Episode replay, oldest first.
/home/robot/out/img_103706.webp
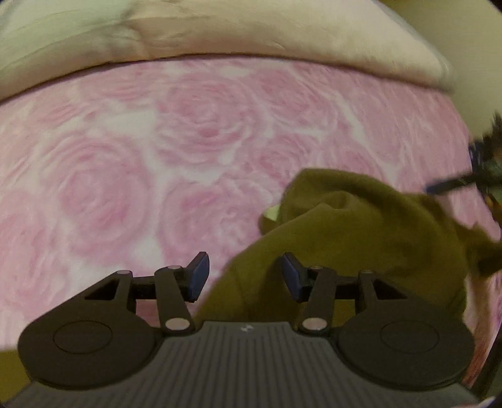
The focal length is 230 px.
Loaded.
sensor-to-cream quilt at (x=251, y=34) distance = 234 millimeters.
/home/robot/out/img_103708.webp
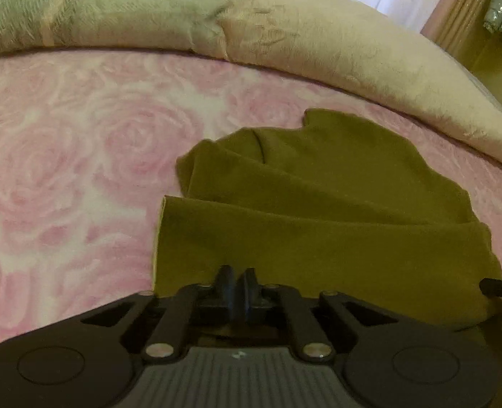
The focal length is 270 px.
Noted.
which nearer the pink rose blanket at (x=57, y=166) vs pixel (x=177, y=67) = The pink rose blanket at (x=57, y=166).
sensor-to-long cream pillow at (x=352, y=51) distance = 334 millimeters.
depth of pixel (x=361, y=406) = 39 millimeters.
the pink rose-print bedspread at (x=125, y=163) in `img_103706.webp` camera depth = 183 millimeters.
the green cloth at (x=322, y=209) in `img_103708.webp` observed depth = 209 millimeters.
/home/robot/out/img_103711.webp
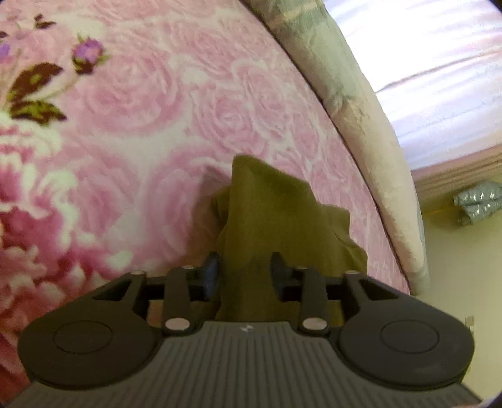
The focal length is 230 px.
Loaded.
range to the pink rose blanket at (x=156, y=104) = 192 millimeters.
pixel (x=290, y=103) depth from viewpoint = 407 millimeters.
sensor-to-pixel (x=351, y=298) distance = 75 millimeters.
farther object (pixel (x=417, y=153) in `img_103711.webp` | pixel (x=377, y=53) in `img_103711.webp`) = Pixel (x=417, y=153) in `img_103711.webp`.
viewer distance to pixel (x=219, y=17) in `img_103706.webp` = 205 millimeters.
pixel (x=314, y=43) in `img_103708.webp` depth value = 321 millimeters.
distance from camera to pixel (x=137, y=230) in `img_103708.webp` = 171 millimeters.
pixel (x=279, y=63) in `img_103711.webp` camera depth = 431 millimeters.
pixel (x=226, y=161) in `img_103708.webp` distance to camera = 183 millimeters.
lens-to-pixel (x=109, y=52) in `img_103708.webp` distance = 295 millimeters.
